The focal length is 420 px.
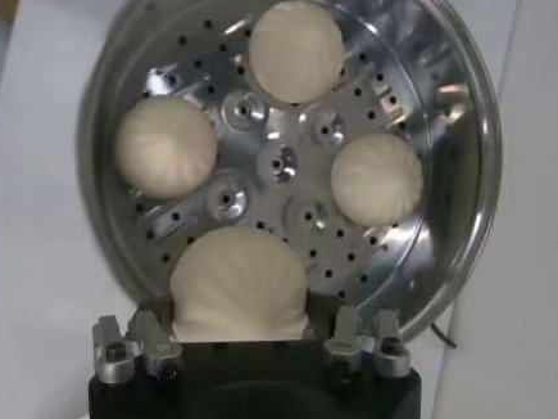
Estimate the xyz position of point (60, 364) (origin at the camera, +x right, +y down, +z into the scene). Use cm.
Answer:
(-24.6, 17.4, 44.8)

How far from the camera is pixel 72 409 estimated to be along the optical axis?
451 mm

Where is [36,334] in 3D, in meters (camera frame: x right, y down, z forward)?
(-0.270, 0.140, 0.441)

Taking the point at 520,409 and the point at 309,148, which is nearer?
the point at 309,148

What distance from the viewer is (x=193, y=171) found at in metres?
0.302

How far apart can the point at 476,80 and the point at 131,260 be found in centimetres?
28.8

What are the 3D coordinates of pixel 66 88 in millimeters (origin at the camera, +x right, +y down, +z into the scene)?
(-239, -136, 449)

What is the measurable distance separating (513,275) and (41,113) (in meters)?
0.620

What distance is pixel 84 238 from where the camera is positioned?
45.5 centimetres

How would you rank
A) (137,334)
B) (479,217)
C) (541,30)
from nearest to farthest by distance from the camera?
(137,334), (479,217), (541,30)

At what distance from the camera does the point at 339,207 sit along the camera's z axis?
366mm

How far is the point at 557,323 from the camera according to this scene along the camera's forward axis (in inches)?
24.26

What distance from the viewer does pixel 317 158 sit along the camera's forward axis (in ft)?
1.194

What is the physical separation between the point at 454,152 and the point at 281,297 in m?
0.208

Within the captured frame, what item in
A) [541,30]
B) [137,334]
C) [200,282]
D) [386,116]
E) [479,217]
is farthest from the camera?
[541,30]

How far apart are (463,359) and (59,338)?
1.663ft

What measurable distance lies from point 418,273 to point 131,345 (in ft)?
0.854

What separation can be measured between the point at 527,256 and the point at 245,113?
1.486 ft

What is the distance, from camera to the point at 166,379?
0.143 m

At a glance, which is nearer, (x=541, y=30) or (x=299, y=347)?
(x=299, y=347)

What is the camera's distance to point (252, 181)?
0.351m

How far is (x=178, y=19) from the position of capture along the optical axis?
0.328m

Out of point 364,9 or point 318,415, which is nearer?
point 318,415
